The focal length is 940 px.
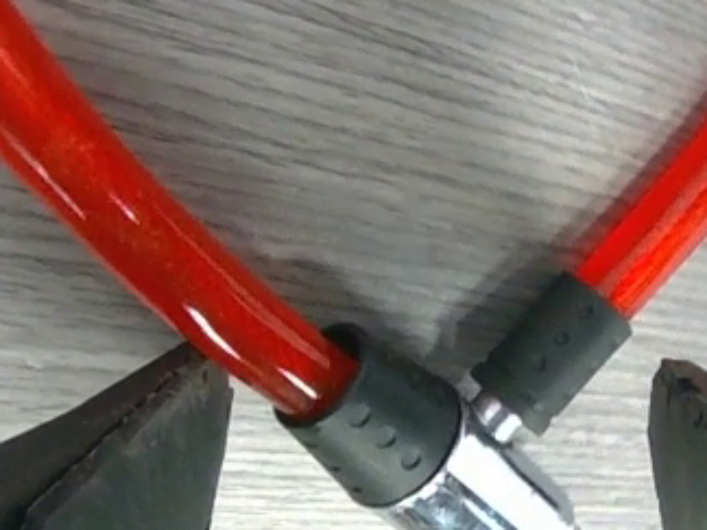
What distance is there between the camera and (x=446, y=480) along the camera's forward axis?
0.502ft

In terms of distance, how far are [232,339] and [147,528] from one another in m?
0.027

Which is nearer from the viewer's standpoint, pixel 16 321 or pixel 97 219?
pixel 97 219

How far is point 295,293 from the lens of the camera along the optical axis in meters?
0.154

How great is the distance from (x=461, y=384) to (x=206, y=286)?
0.063 m

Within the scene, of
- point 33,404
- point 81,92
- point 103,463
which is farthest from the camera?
point 33,404

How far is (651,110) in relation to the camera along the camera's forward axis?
158mm

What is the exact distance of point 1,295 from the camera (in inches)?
5.45

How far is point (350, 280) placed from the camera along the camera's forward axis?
156 mm

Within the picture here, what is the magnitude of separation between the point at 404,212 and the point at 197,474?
5.2cm

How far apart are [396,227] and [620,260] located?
0.042m

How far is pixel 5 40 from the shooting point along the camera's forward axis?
0.360 feet

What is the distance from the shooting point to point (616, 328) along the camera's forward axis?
0.161 meters

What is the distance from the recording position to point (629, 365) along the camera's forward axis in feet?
0.616

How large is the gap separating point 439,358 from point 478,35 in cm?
6.0

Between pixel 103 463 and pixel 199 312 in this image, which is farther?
pixel 199 312

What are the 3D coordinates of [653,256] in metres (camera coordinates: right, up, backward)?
(0.054, 0.002, -0.164)

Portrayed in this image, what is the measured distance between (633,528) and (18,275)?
0.492ft

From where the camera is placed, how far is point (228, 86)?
134 mm

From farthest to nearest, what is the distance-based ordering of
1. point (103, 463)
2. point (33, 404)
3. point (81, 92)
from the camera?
1. point (33, 404)
2. point (81, 92)
3. point (103, 463)

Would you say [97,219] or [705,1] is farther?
[705,1]

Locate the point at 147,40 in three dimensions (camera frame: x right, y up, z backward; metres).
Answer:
(-0.027, 0.030, -0.127)

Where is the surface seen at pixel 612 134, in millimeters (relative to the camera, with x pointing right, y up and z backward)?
(45, 23, -159)
